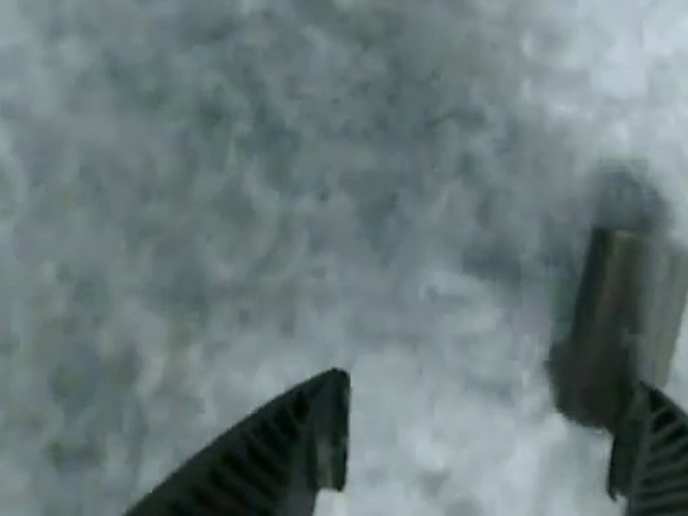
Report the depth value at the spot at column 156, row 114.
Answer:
Roughly 5.6 inches.
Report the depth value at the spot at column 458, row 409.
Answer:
Roughly 5.5 inches.
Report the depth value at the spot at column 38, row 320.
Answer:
Roughly 5.7 inches.
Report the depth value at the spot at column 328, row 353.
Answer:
Roughly 5.5 inches.
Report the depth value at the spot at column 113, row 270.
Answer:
Roughly 5.6 inches.
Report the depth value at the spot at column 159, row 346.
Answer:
Roughly 5.6 inches.
